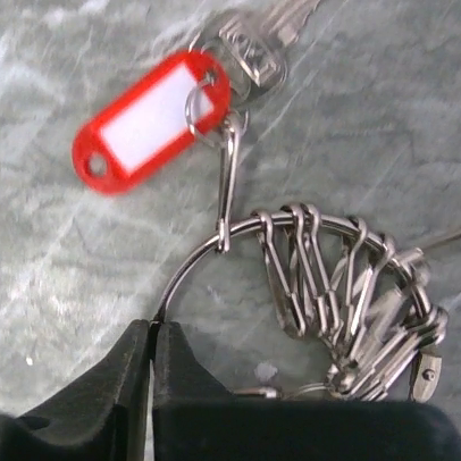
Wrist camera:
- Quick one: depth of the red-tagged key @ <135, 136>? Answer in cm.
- ~13.3cm.
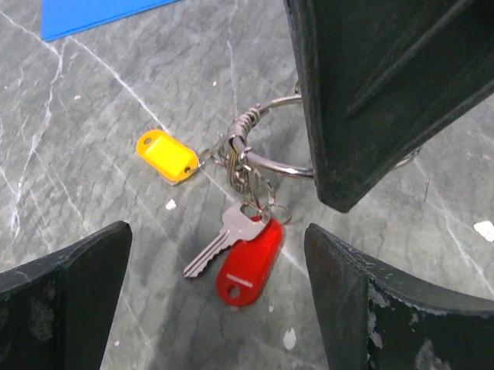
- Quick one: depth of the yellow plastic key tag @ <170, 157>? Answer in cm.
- ~19.8cm.
